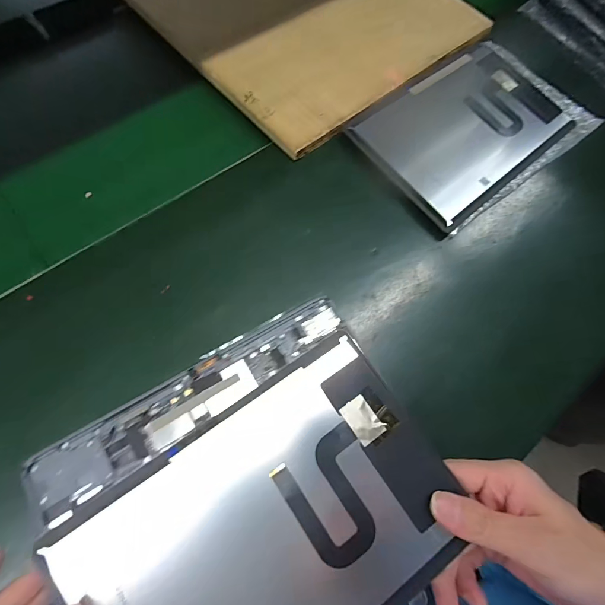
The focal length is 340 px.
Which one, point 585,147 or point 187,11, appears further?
point 585,147

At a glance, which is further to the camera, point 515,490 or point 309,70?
point 309,70

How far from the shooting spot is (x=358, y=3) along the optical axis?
0.424 m

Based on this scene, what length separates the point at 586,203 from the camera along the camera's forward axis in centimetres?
50.3

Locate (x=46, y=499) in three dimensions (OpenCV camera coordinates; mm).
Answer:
(-174, 134, 232)

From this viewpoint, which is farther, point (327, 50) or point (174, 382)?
point (327, 50)

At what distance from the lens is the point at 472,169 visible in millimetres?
375

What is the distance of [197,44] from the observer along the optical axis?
0.406 metres

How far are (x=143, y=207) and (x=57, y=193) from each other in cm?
8.1

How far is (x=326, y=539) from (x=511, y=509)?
0.122 metres

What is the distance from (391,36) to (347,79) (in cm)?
9.5

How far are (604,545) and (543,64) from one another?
1.947 feet

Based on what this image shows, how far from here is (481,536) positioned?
8.26 inches

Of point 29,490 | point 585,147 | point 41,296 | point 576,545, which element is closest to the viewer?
point 576,545

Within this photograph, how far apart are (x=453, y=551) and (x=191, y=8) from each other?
0.609 meters

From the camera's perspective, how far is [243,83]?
0.384 metres

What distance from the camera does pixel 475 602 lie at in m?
0.210

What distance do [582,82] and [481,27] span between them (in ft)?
0.532

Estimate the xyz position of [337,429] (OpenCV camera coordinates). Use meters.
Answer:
(0.025, 0.091, 0.244)

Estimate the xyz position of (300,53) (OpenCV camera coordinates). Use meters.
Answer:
(-0.002, -0.293, 0.400)

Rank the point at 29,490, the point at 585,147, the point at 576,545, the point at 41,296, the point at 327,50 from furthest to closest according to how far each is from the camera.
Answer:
the point at 585,147
the point at 327,50
the point at 41,296
the point at 29,490
the point at 576,545

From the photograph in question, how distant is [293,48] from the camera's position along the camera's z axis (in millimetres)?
402

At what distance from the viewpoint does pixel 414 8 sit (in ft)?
1.430
